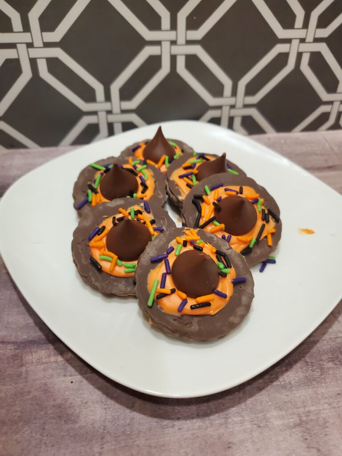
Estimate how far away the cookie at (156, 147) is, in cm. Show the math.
Edge pixels: (120, 155), (192, 150)
Actual span ≈ 5.2 cm
Span in pixels = √((192 - 120)² + (155 - 150)²) = 72 px
Focal length ≈ 340 px
Depth = focal length × actual span / span in pixels = 340 × 5.2 / 72 = 24.6 cm
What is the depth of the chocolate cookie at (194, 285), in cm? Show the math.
Edge pixels: (135, 285), (254, 285)
Actual span ≈ 5.4 cm
Span in pixels = 254 - 135 = 119 px
Depth = focal length × actual span / span in pixels = 340 × 5.4 / 119 = 15.4 cm
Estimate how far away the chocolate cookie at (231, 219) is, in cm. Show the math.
Edge pixels: (191, 188), (278, 243)
Actual span ≈ 5.6 cm
Span in pixels = √((278 - 191)² + (243 - 188)²) = 103 px
Depth = focal length × actual span / span in pixels = 340 × 5.6 / 103 = 18.5 cm
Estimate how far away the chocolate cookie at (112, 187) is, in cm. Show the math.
Edge pixels: (72, 189), (164, 178)
Actual span ≈ 5.5 cm
Span in pixels = √((164 - 72)² + (189 - 178)²) = 93 px
Depth = focal length × actual span / span in pixels = 340 × 5.5 / 93 = 20.1 cm
